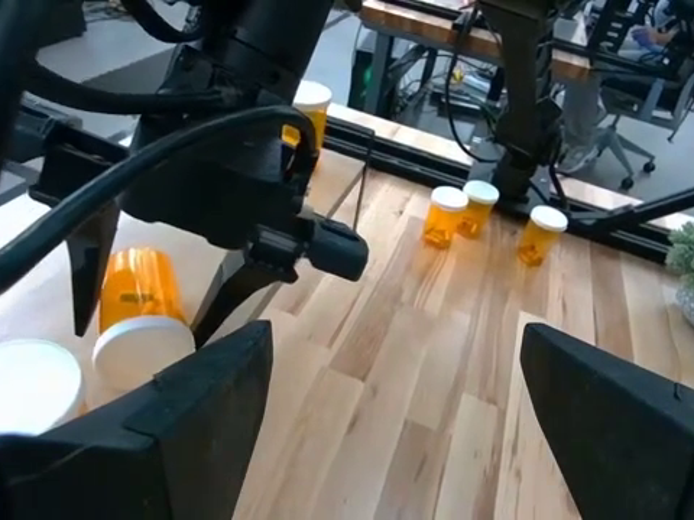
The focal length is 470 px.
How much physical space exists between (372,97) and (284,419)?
161.0 centimetres

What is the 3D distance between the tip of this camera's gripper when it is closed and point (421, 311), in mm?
401

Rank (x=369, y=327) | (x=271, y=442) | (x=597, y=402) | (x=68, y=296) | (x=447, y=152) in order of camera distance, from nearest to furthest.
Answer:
(x=597, y=402) → (x=68, y=296) → (x=271, y=442) → (x=369, y=327) → (x=447, y=152)

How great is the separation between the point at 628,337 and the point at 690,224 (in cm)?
15.3

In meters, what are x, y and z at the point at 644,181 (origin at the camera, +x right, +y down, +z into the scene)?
(1.569, -0.416, 2.398)

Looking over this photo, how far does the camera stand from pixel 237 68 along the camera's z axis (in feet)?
0.666

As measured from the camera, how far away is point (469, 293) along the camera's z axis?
1.755ft

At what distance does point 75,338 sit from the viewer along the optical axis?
25.9cm

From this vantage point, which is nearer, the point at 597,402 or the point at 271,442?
the point at 597,402

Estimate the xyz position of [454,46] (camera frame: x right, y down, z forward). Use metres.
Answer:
(0.338, -0.667, 1.452)

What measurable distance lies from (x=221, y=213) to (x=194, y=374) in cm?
15.6

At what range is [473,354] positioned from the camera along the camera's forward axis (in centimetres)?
46.7

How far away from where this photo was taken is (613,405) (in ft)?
0.238

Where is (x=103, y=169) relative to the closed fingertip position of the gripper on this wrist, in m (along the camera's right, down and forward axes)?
(-0.124, -0.061, 0.106)

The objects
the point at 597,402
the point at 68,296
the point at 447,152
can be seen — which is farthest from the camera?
the point at 447,152

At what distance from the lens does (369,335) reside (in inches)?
18.48

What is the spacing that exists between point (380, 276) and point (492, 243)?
176 millimetres

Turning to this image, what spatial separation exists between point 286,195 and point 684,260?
1.654 ft

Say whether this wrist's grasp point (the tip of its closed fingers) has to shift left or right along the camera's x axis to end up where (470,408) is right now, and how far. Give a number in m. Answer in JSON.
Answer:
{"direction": "right", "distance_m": 0.099}

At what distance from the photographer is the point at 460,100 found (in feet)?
8.021

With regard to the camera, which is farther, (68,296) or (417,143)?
(417,143)

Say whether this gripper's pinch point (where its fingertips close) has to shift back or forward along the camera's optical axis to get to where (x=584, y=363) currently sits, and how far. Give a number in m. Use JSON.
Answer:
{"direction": "back", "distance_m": 0.028}

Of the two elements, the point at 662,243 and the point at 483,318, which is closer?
the point at 483,318

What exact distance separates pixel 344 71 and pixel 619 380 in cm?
313.0

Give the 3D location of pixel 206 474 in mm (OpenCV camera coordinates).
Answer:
(-22, 33, 72)

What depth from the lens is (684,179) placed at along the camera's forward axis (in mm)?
2479

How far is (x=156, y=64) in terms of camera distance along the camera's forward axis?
2714 mm
